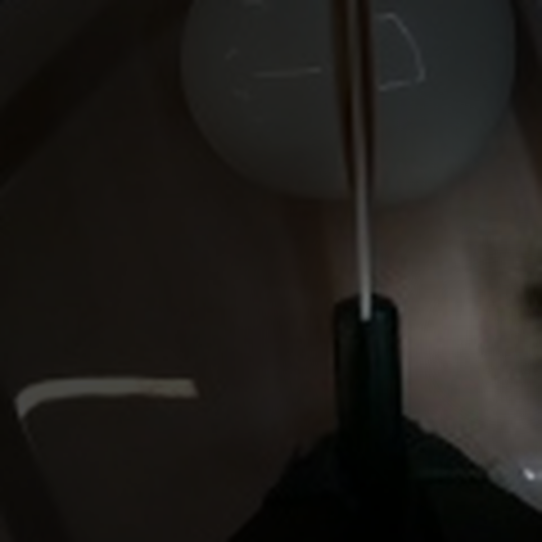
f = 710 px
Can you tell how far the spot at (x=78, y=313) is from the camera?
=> Approximately 16.7 cm.
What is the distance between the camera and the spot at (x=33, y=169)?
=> Its depth is about 16.5 cm.
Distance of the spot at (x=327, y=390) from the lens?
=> It's roughly 15.8 cm from the lens.
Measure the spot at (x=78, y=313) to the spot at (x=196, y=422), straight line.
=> Straight line: 3.3 cm.
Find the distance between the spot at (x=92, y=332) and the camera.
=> That's 16.7 cm.
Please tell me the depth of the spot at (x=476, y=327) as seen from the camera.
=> I'd say 15.4 cm.
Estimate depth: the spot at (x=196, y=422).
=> The depth is 16.4 cm.
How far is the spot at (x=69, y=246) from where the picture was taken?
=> About 16.6 cm from the camera.
